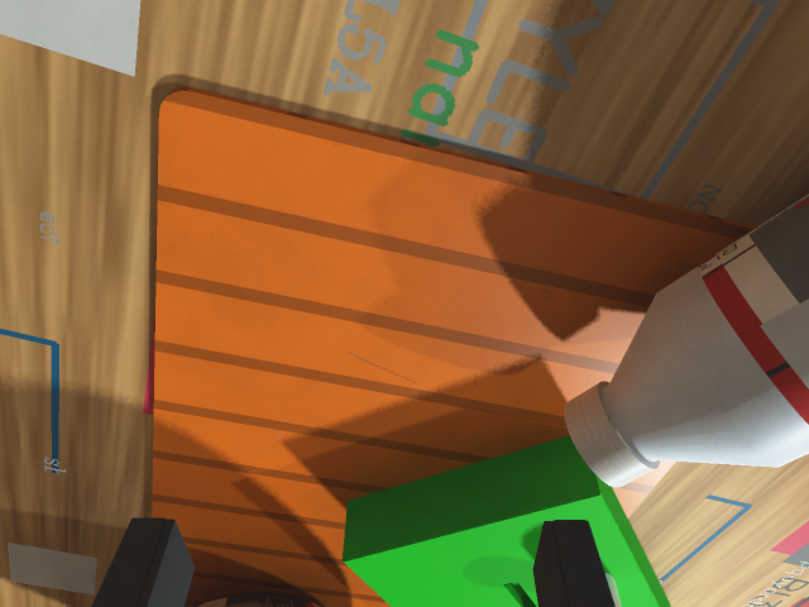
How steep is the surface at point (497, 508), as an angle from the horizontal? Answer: 90 deg
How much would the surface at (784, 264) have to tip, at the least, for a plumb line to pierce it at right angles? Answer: 80 deg
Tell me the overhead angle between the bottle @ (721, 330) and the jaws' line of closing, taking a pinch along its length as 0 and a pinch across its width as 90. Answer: 46 deg
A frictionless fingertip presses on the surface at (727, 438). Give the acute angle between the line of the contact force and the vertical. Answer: 33 deg
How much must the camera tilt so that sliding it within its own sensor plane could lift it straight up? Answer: 51 deg
